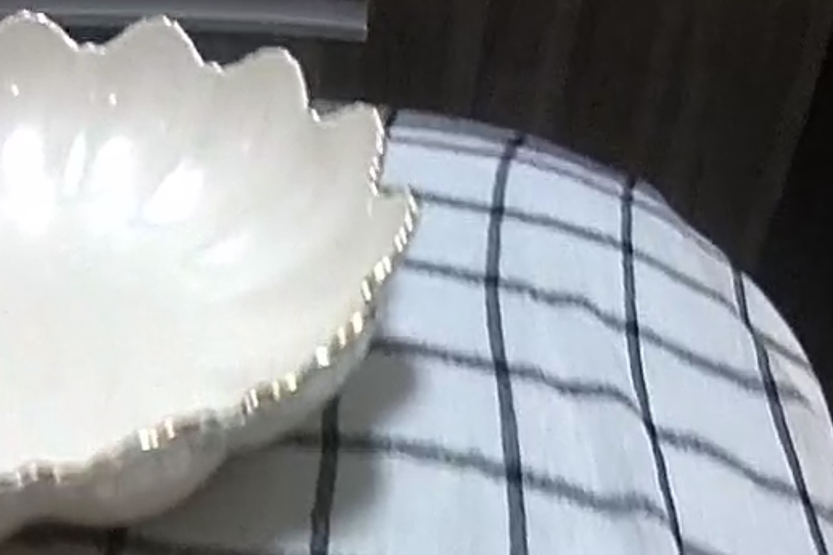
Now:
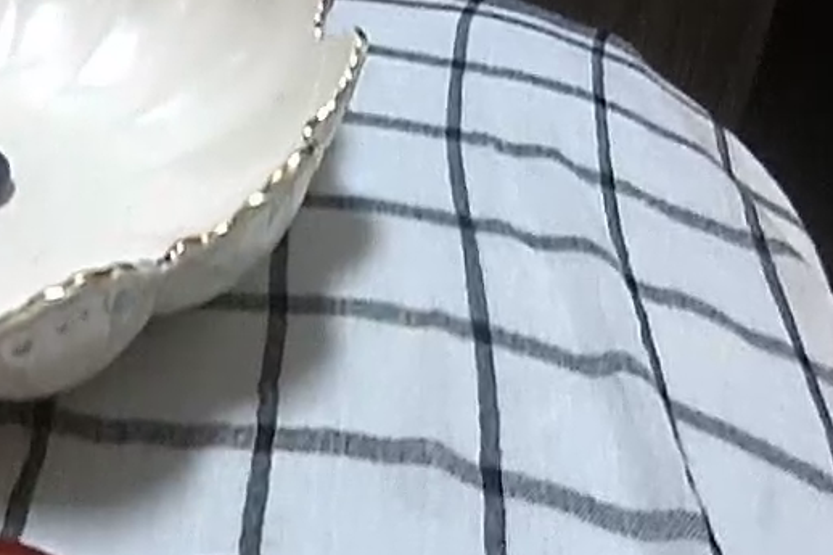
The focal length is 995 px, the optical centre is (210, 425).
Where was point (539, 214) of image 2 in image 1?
[568, 360]
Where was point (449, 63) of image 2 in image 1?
[489, 209]
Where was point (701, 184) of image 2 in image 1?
[718, 331]
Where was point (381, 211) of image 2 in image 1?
[425, 356]
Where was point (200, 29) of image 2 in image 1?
[261, 172]
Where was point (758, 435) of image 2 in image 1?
out of view
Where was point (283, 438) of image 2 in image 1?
out of view
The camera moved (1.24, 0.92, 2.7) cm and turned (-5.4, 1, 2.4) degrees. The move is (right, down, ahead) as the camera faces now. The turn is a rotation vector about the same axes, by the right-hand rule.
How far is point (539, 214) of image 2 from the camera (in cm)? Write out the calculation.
In image 1: (568, 360)
Lens distortion: too large to triangulate
Depth by eye ~ 31.2 cm
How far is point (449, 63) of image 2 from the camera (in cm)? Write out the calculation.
In image 1: (489, 209)
Lens distortion: too large to triangulate
Depth by eye ~ 37.8 cm
